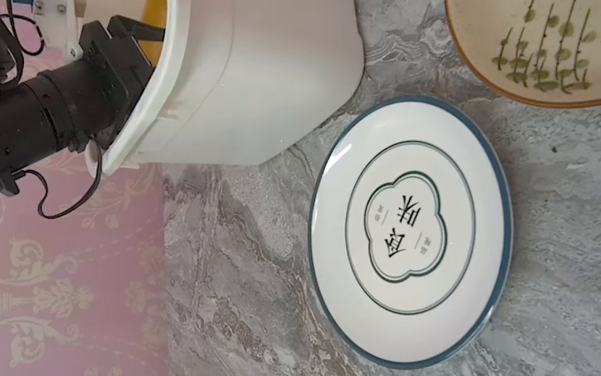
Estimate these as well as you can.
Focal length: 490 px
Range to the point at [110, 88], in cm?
39.4cm
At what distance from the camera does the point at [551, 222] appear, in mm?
301mm
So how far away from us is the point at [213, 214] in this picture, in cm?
62.5cm
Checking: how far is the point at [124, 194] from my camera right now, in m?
0.799m
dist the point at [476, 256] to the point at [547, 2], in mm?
138mm
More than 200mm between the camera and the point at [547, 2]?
yep
